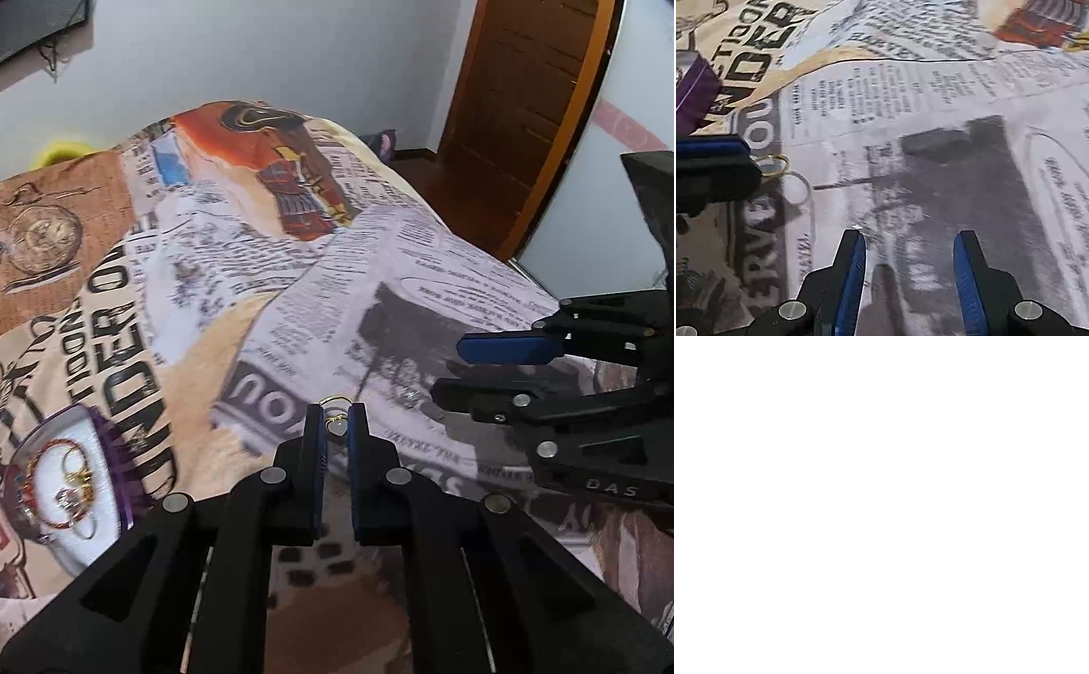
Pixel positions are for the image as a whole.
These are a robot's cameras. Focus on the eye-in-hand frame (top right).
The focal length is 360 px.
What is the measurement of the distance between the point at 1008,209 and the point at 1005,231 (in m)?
0.01

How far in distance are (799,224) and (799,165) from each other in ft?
0.10

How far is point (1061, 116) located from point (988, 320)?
0.455 ft

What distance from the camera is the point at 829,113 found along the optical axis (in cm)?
17.8

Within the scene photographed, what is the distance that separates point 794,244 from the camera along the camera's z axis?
0.15 metres

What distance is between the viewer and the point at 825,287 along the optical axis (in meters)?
0.09

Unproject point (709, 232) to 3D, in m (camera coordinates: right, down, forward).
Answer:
(-0.081, 0.030, 0.154)

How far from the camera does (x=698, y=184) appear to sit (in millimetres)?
115

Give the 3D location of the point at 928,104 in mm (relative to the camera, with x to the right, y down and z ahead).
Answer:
(24, -33, 184)

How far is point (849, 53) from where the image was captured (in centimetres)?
19.9

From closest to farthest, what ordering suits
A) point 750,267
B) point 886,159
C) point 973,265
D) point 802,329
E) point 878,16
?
point 802,329
point 973,265
point 750,267
point 886,159
point 878,16

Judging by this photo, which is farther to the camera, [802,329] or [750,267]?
[750,267]

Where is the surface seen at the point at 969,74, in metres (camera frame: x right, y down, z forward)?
(0.050, -0.054, 0.200)

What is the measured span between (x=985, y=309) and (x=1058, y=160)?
0.11m

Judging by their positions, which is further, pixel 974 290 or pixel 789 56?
pixel 789 56

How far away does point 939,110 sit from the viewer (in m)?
0.18

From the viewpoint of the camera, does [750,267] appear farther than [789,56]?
No

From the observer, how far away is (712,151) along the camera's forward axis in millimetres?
130

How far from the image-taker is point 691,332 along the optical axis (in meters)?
0.07

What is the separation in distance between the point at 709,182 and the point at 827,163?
6.2cm

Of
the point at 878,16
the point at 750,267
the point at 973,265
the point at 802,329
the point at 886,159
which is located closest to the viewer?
the point at 802,329

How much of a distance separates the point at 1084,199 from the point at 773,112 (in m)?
0.16

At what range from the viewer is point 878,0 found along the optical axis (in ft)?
0.84
